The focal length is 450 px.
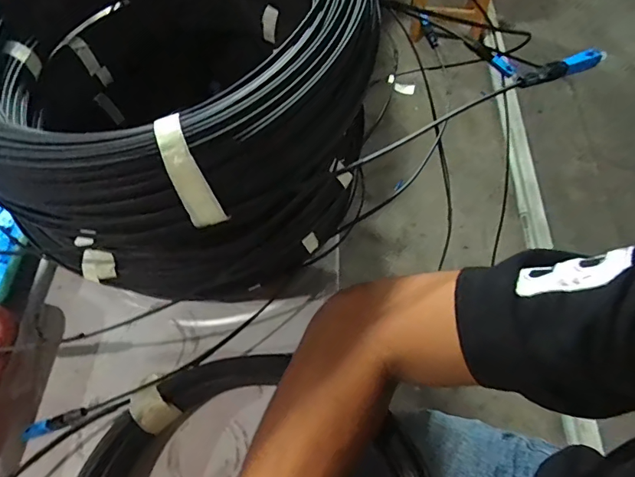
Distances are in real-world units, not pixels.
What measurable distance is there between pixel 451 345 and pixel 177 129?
0.20 m

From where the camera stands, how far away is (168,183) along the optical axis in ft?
0.79

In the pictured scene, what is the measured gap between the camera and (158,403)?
1.148ft

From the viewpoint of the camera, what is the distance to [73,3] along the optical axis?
14.96 inches

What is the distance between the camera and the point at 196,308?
17.23 inches

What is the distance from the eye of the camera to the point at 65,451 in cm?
37.3

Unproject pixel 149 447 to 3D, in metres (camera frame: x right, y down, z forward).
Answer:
(-0.136, 0.169, 0.365)

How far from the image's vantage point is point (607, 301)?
0.23 metres

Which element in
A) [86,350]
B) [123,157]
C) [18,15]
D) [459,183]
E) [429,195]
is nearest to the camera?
[123,157]

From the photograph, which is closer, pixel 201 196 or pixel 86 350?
pixel 201 196

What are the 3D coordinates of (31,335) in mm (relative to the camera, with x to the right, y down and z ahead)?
(-270, 91, 424)

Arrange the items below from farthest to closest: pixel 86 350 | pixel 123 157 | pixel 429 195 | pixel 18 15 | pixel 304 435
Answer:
1. pixel 429 195
2. pixel 86 350
3. pixel 18 15
4. pixel 304 435
5. pixel 123 157

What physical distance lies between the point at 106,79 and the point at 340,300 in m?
0.34

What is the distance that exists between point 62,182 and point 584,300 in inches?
11.16

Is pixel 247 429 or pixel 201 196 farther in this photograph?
pixel 247 429

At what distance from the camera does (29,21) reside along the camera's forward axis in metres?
0.36

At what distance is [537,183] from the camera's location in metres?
1.38

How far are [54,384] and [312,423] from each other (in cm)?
26.0

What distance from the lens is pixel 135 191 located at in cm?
24.5

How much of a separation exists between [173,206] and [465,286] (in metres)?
0.18

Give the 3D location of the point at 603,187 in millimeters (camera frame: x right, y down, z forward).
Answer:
(887, -158, 1399)

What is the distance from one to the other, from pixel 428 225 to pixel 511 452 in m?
0.88

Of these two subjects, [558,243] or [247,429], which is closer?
[247,429]
